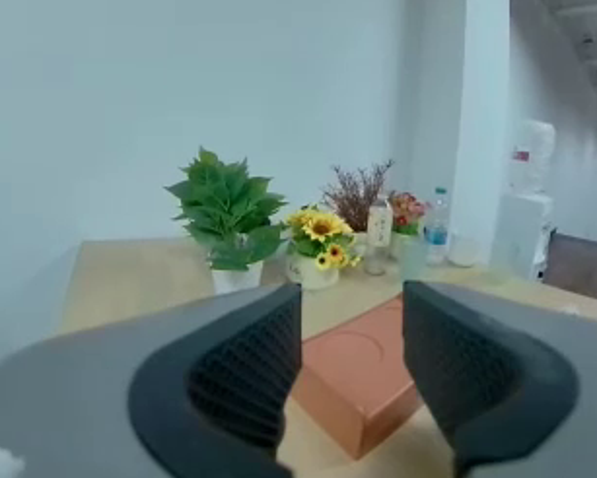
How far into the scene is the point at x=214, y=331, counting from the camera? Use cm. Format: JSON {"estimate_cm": 8.9}
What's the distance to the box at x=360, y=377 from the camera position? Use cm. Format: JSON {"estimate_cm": 36.6}
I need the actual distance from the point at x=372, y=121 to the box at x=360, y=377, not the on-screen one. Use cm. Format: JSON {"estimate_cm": 103.1}
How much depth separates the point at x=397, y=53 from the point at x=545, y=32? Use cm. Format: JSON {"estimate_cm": 55.4}
